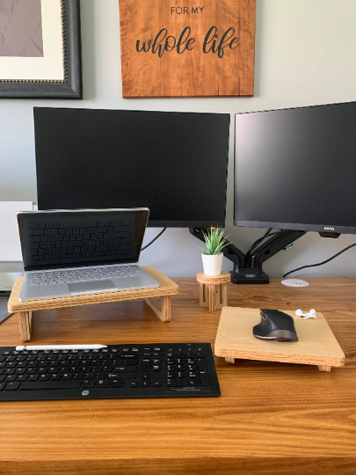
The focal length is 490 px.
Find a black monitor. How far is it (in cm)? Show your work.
Pixel: (134, 162)
Endpoints: (36, 151), (226, 174)
Size in pixels = √((226 − 36)² + (174 − 151)²) = 191 px
Real size ≈ 50.9 cm
Distance from the camera = focal length × real size / size in pixels = 490 × 50.9 / 191 = 130.6 cm
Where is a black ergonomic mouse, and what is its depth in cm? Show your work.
Pixel: (275, 326)
Endpoints: (256, 325), (295, 331)
Size in pixels = √((295 − 256)² + (331 − 325)²) = 39 px
Real size ≈ 7.9 cm
Distance from the camera = focal length × real size / size in pixels = 490 × 7.9 / 39 = 99.3 cm
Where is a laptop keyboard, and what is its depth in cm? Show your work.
Pixel: (83, 274)
Endpoints: (30, 279), (140, 270)
Size in pixels = √((140 − 30)² + (279 − 270)²) = 110 px
Real size ≈ 26.0 cm
Distance from the camera = focal length × real size / size in pixels = 490 × 26.0 / 110 = 115.8 cm
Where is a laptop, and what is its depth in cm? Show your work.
Pixel: (83, 252)
Endpoints: (23, 257), (141, 246)
Size in pixels = √((141 − 23)² + (257 − 246)²) = 119 px
Real size ≈ 28.3 cm
Distance from the camera = focal length × real size / size in pixels = 490 × 28.3 / 119 = 116.5 cm
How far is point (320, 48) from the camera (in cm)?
148.5
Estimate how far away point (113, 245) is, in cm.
121.7
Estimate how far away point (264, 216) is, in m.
1.356
